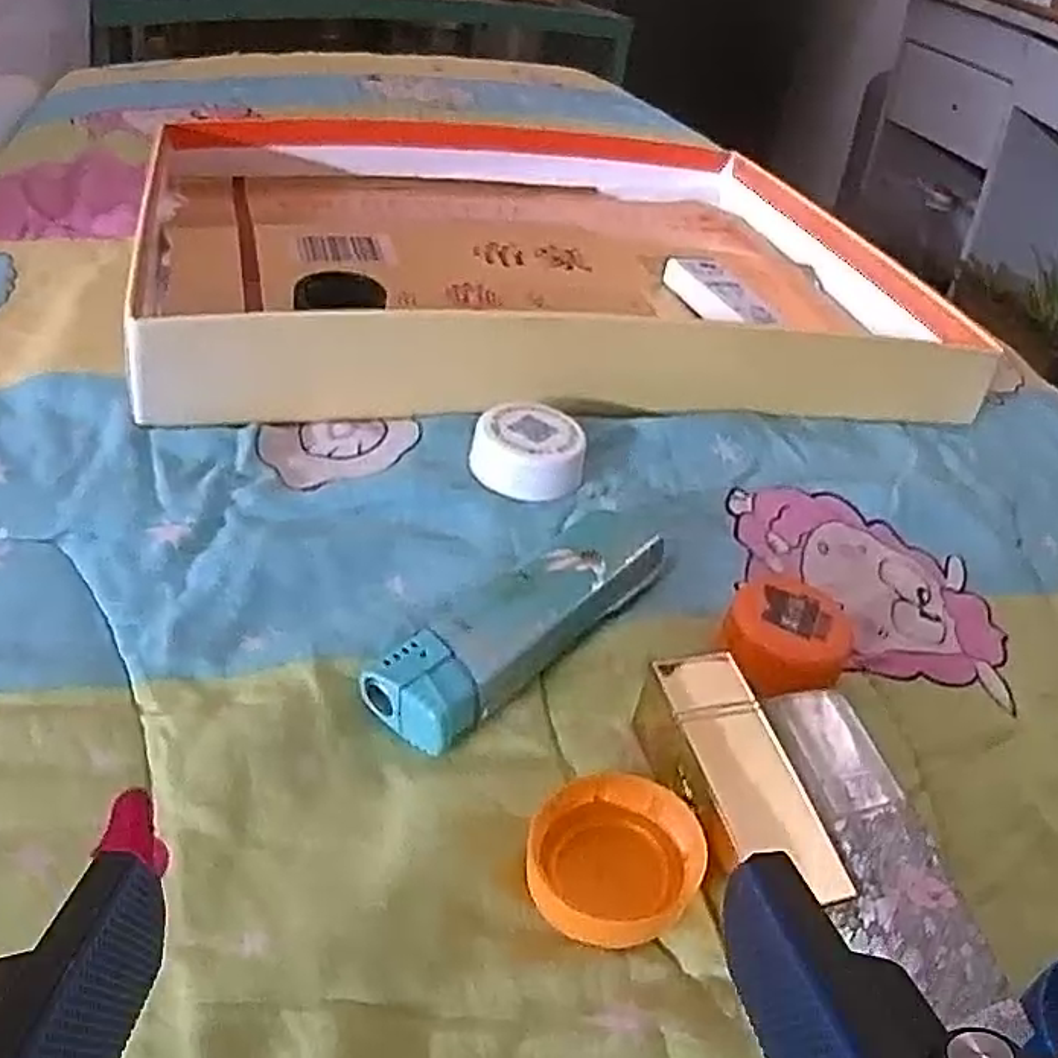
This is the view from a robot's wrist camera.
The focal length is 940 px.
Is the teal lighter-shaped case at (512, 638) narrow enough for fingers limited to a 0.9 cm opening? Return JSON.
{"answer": false}
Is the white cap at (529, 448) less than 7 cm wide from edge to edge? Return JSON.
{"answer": true}
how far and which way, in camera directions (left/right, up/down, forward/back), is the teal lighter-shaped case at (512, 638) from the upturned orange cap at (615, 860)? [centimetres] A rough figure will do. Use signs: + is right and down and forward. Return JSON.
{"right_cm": -2, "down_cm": -4, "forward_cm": 3}
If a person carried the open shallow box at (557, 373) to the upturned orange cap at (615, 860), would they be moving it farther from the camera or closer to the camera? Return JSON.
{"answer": "closer"}
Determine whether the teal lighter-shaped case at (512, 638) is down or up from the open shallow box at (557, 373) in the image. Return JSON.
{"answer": "down"}
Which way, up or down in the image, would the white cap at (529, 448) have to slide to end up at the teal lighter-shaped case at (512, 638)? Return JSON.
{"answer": "down"}
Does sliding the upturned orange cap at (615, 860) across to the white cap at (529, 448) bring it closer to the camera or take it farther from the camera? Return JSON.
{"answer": "farther"}
